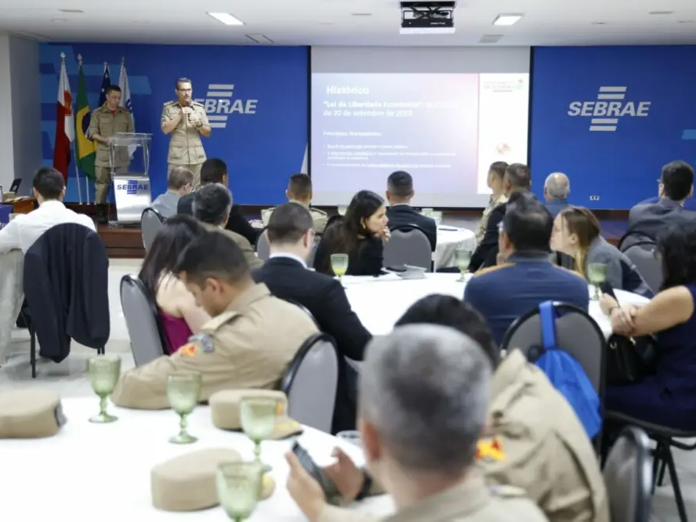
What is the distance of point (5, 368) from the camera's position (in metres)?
5.86

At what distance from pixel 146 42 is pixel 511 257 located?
37.1 ft

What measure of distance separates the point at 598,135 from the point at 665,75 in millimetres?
1284

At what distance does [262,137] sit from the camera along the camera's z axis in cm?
1392

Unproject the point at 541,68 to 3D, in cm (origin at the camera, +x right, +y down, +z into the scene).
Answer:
(289, -288, 1360)

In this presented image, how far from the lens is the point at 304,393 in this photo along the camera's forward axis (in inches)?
99.5

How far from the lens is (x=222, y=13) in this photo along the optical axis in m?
10.0

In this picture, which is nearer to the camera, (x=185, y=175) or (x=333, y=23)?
(x=185, y=175)

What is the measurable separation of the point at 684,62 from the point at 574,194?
2.49 meters

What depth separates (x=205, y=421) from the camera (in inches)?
92.6

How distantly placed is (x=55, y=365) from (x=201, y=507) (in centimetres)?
448

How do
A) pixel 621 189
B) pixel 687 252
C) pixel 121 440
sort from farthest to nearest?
pixel 621 189 > pixel 687 252 > pixel 121 440

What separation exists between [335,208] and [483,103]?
108 inches

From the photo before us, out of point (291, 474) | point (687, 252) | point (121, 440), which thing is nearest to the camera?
point (291, 474)

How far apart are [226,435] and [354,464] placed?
52cm

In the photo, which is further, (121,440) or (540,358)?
(540,358)

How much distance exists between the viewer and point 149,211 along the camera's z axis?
23.1 feet

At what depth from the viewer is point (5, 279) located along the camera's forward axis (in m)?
5.76

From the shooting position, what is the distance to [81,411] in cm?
246

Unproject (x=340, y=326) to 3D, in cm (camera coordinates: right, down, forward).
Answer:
(-3, 23, 321)

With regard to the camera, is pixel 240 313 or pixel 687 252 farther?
pixel 687 252

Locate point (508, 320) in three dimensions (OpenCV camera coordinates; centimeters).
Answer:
(58, 22, 326)

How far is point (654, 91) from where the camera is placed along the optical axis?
13435 mm
